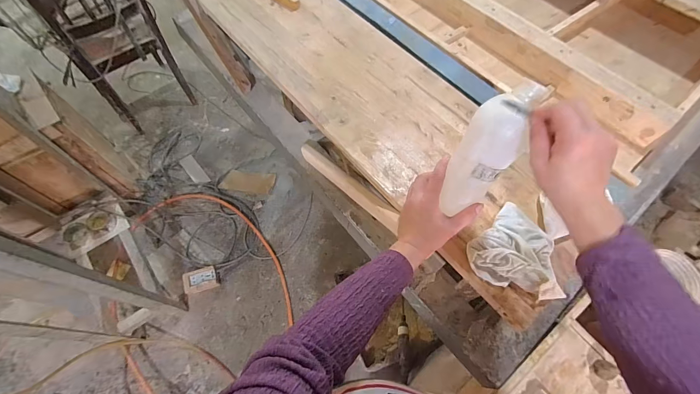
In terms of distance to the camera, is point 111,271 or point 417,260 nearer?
point 417,260

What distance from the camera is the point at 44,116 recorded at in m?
1.063

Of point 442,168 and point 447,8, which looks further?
point 447,8

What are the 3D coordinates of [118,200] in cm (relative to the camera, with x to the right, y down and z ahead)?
(-102.8, 1.3, 137.0)

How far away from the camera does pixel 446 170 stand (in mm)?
451

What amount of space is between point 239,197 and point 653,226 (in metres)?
2.134

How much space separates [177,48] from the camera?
204.5cm

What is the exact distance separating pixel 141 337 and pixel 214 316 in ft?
0.864

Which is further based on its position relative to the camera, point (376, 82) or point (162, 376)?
point (162, 376)

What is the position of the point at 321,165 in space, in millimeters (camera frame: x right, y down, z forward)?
(-67, -73, 714)

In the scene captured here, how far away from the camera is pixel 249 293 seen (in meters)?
1.328

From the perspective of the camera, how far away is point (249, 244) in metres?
1.429

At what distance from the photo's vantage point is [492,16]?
3.111ft

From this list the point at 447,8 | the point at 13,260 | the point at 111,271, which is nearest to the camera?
the point at 13,260

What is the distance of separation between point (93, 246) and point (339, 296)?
50.15 inches

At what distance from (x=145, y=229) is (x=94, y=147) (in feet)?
1.278

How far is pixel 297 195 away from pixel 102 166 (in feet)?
2.694

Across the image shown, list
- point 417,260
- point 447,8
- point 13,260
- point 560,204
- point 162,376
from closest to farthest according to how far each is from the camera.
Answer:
point 560,204 → point 417,260 → point 13,260 → point 447,8 → point 162,376

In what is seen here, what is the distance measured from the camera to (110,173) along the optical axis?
131.6 centimetres

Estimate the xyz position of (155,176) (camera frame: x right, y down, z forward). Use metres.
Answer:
(-1.006, -0.106, 1.593)

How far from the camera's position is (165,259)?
1343 millimetres

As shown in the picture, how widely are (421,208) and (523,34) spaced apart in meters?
0.791

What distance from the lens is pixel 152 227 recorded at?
1398 mm
